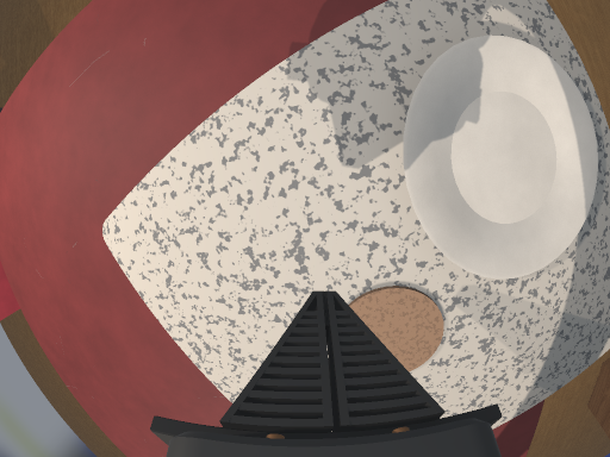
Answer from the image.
What depth does the camera see the coaster at (402, 321) at? Give it in centimetres.
19.9
Roughly how far is the point at (41, 82) from the point at (273, 72) in the actual scene? Give it in centimetres.
28.1
Based on this photo, what's the distance between the point at (592, 77) and the point at (375, 232)? Give it in centimetres.
167.7
The point at (41, 82) is how far from the camera? Give it in centimetres.
19.4
Which has the larger depth value, the point at (592, 77) or the plate at (499, 156)?
point at (592, 77)
Tell me how far into the scene the point at (273, 72) sits, measured from the camera. Give it in centimetres.
17.0
